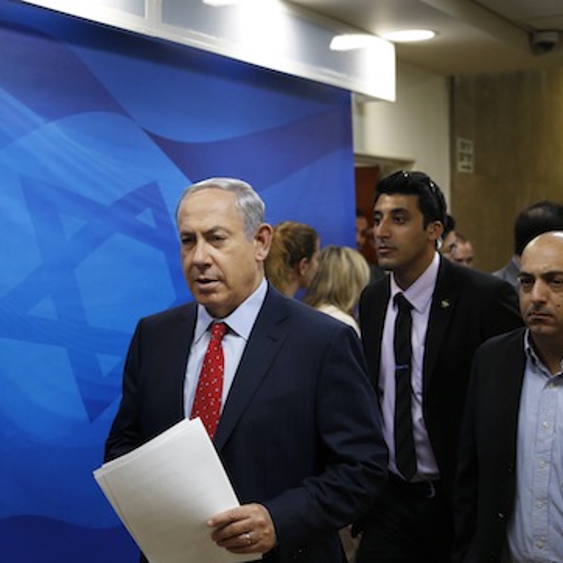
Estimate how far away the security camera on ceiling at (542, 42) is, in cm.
758.2
